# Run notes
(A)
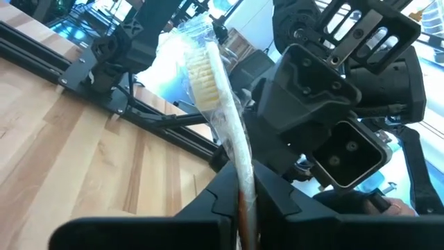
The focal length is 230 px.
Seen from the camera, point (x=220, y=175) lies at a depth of 9 centimetres.
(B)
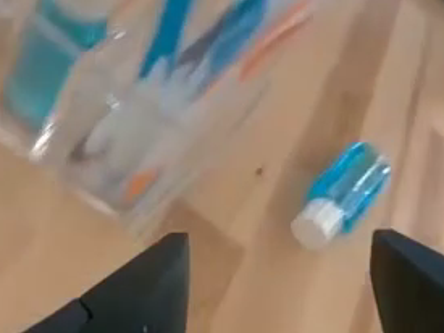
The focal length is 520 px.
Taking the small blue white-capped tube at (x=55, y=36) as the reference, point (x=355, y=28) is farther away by 24 centimetres.
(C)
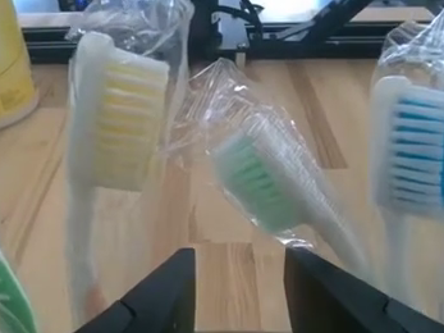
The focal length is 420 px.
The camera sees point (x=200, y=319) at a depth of 24 centimetres.
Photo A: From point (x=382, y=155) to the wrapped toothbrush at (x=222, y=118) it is 15 centimetres.
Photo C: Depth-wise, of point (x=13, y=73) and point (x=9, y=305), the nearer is point (x=9, y=305).
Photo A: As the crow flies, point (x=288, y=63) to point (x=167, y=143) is 44 centimetres.
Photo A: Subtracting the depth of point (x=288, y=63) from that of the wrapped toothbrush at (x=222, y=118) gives -6 centimetres.
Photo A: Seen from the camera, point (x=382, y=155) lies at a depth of 17 centimetres.
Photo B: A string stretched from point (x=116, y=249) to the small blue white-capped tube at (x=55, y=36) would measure 10 centimetres.
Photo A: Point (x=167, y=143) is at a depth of 54 centimetres.
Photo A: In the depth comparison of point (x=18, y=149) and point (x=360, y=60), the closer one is point (x=360, y=60).
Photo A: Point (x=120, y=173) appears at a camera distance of 38 centimetres.
